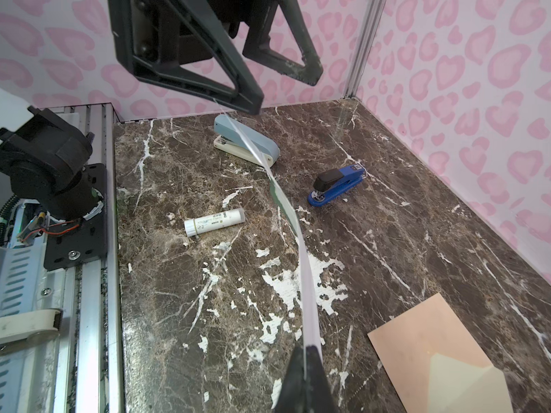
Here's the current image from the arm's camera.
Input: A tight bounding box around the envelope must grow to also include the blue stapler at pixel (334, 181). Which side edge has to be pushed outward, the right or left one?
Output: Left
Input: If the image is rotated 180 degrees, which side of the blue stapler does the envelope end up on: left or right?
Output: Left
